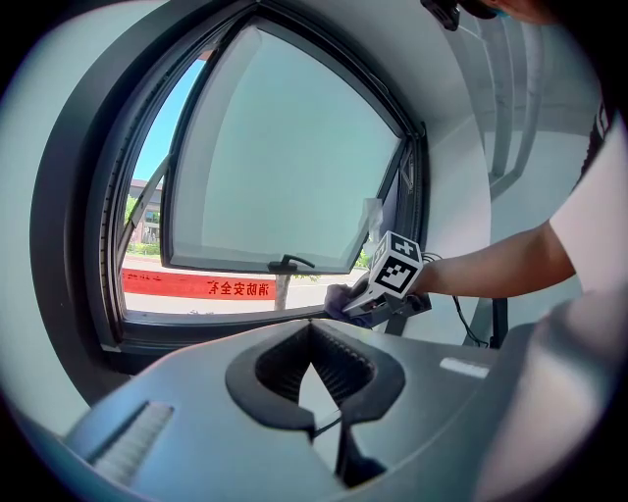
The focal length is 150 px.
how far past the cloth at (338, 297) is the surface at (437, 245), depth-wise
16.6 cm
Report the depth value at the surface at (321, 367).
8.9 cm
Could you estimate how far the surface at (437, 311) is from the camera?
45.7 cm
What distance is there between the cloth at (338, 297) and the surface at (437, 311)?
47.4 cm
camera to the surface at (187, 247) distance pls
38.0 cm
The surface at (259, 254) is how far from the camera?
51.5 cm
